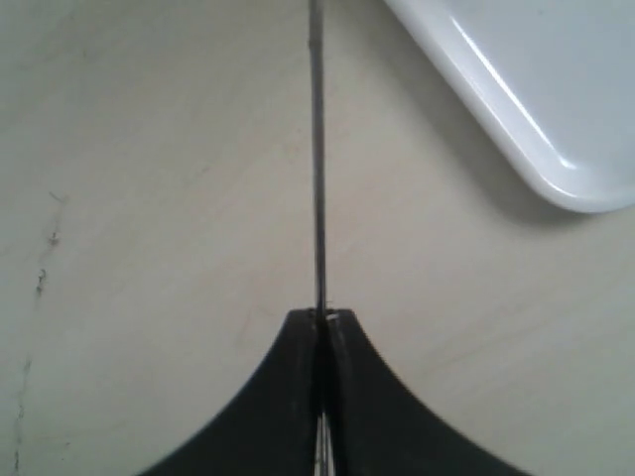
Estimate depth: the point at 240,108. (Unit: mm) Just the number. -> 218
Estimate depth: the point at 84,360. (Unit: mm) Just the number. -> 259
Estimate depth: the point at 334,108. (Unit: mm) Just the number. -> 211
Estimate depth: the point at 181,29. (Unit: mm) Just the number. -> 215
